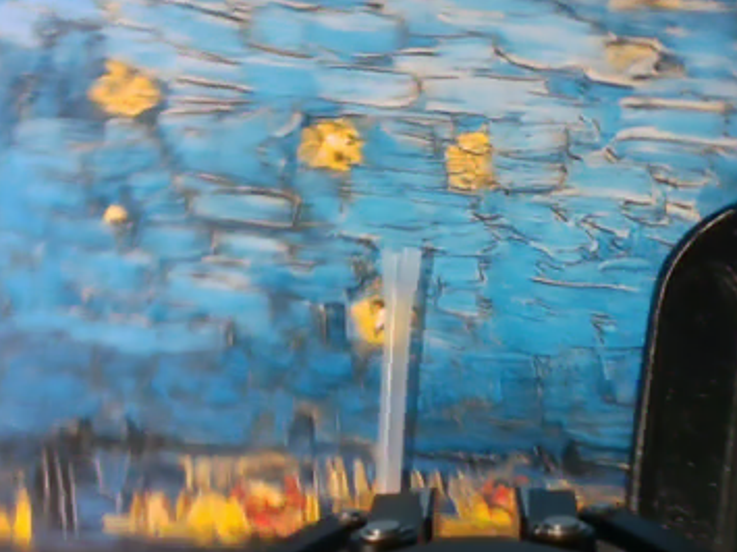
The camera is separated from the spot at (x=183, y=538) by 16.3 inches.
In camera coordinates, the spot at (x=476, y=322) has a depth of 14.8 inches.
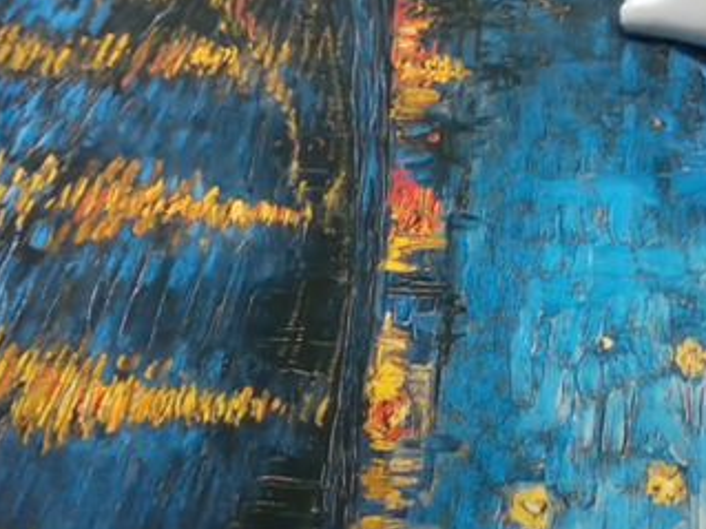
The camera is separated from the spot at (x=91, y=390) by 22.9 inches.
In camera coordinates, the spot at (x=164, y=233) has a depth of 25.5 inches.
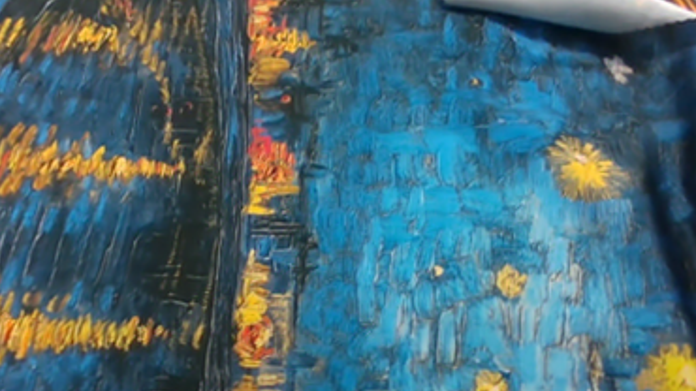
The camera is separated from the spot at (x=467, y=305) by 22.5 inches.
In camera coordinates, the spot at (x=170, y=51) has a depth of 28.0 inches.
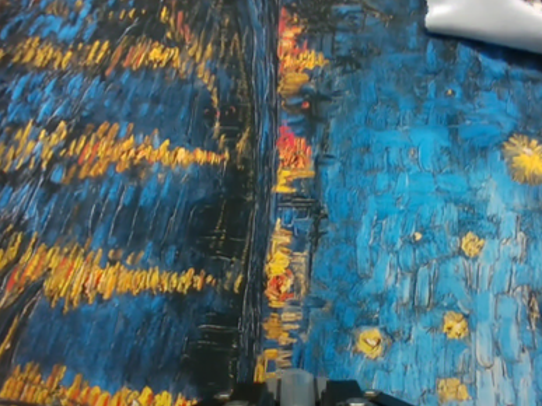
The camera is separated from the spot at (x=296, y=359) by 20.4 inches.
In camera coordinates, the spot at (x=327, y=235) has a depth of 22.9 inches.
